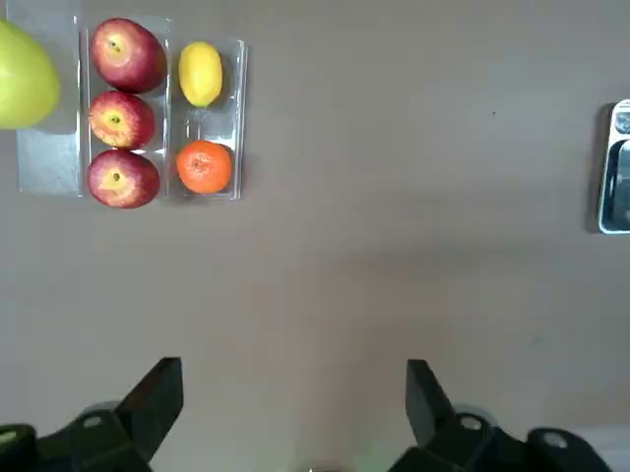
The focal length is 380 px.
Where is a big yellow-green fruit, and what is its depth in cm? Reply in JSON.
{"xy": [30, 79], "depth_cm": 38.9}
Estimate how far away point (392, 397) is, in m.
0.682
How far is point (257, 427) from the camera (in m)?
0.695
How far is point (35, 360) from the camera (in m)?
0.670
